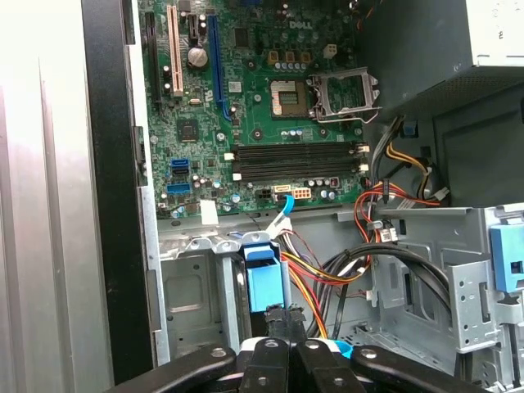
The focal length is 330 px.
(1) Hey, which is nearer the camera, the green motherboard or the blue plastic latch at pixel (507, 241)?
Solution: the blue plastic latch
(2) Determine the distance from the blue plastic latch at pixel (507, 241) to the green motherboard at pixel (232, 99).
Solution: about 0.270 m
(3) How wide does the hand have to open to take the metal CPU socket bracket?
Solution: about 0.067 m
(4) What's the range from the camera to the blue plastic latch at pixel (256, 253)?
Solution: about 0.190 m
